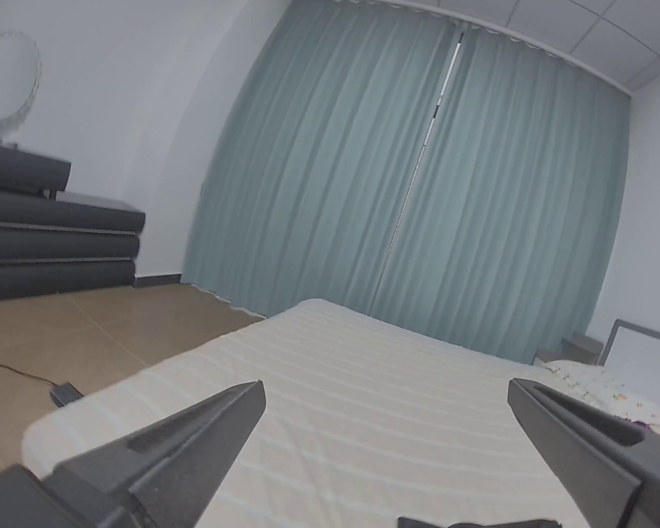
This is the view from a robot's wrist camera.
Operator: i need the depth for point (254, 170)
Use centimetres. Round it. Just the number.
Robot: 203
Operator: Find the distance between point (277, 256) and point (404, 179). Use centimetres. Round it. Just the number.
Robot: 106
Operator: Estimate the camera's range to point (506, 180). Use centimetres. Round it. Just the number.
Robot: 155
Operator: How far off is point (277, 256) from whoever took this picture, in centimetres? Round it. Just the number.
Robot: 199
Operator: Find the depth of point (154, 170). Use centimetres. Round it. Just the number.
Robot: 174
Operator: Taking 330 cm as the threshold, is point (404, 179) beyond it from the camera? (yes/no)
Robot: no
